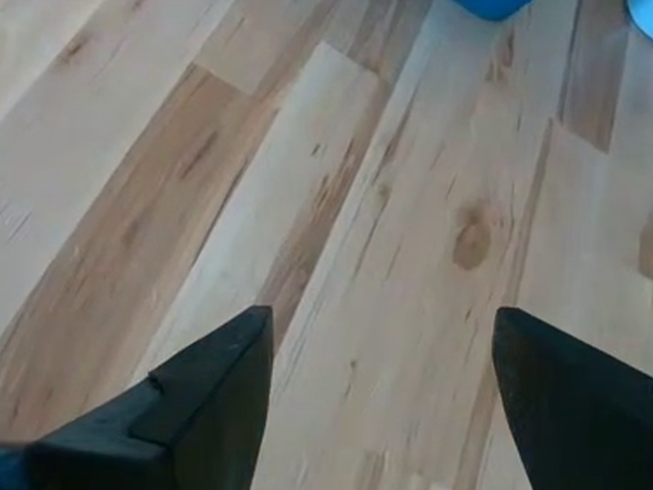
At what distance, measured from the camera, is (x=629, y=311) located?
0.288 m

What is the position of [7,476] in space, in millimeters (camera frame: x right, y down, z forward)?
(-20, 14, 35)

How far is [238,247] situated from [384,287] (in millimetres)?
65

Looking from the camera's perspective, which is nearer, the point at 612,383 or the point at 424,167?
the point at 612,383

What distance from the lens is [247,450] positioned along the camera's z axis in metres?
0.087

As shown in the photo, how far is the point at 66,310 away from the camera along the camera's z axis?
0.198 m

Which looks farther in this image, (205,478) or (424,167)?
(424,167)

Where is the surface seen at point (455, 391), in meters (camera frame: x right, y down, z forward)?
(0.055, 0.062, 0.239)

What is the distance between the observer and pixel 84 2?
0.782 feet

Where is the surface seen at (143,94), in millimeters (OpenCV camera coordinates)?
(-76, -62, 234)

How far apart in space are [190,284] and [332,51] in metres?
0.137

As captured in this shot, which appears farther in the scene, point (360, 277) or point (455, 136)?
point (455, 136)

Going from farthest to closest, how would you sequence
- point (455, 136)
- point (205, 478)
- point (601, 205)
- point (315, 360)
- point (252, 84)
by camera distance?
point (601, 205) > point (455, 136) > point (252, 84) > point (315, 360) > point (205, 478)

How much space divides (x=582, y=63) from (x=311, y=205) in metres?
0.214

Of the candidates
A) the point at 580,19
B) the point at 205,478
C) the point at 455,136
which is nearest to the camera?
the point at 205,478

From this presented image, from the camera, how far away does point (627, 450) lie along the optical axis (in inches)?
2.57

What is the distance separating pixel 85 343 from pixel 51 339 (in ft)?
0.036

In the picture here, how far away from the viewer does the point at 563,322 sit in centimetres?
27.1

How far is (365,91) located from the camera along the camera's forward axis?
0.275 metres

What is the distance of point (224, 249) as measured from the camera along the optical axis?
0.735 feet

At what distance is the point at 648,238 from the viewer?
31.0cm

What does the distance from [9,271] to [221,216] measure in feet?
0.253

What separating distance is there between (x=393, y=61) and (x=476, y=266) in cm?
11.3
